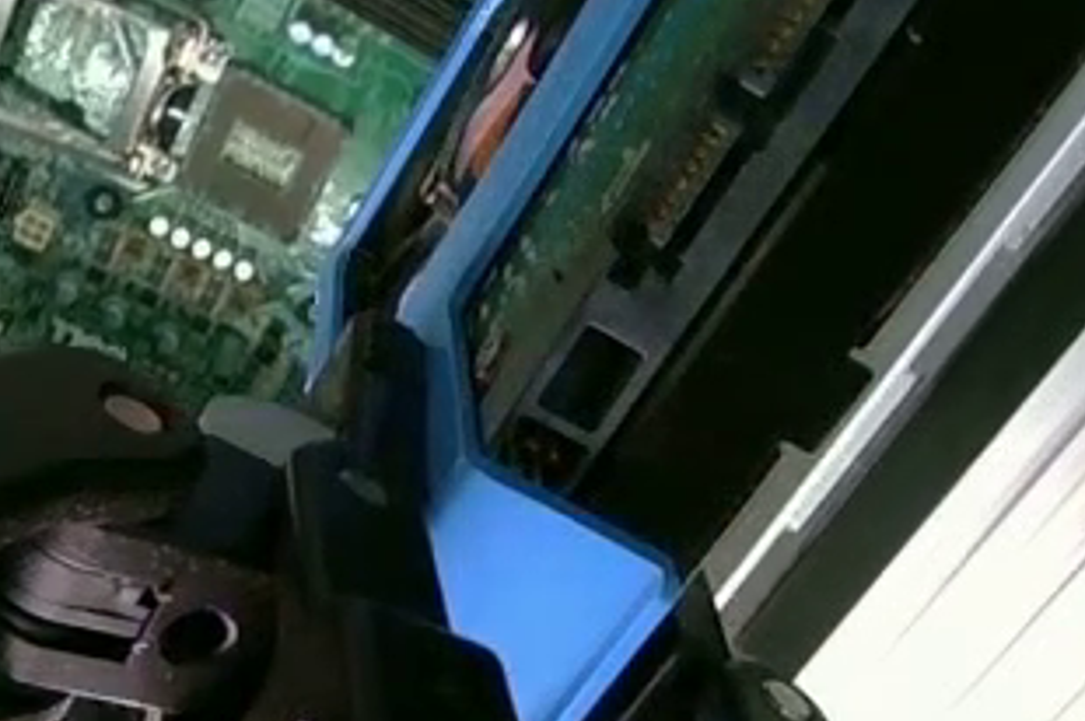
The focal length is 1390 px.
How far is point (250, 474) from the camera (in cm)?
11.9
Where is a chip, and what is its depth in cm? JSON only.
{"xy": [260, 159], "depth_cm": 42.4}
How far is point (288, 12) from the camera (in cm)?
40.6
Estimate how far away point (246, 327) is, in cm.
45.4
